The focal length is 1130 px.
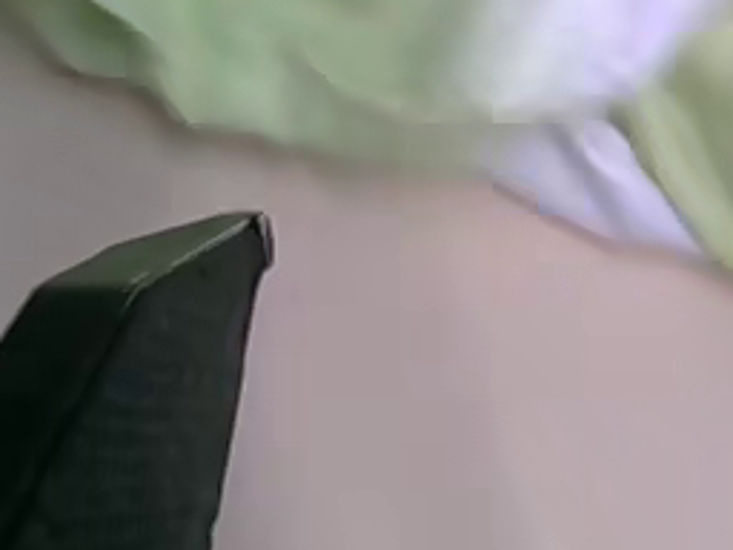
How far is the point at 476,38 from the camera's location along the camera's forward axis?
22.8 centimetres

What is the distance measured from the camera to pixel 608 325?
261 millimetres

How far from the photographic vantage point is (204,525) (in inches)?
3.64

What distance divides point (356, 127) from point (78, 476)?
0.630 feet

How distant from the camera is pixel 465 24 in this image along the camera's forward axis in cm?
23.0

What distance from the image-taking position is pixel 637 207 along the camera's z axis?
252mm

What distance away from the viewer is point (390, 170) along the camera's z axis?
0.885ft

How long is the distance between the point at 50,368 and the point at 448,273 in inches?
7.73

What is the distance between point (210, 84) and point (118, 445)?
0.192 m

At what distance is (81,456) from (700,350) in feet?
0.690

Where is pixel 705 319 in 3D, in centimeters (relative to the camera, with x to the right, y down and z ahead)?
(7.9, 1.1, 26.0)

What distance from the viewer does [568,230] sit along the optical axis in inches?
10.48

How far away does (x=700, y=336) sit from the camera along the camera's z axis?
0.259 metres

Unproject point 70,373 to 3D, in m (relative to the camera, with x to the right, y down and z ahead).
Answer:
(-0.017, 0.006, 0.072)

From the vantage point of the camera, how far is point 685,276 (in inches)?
10.32

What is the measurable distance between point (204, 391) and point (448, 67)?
157 millimetres

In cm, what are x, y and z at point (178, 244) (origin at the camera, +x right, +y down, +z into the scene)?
(-1.4, -0.3, 9.3)
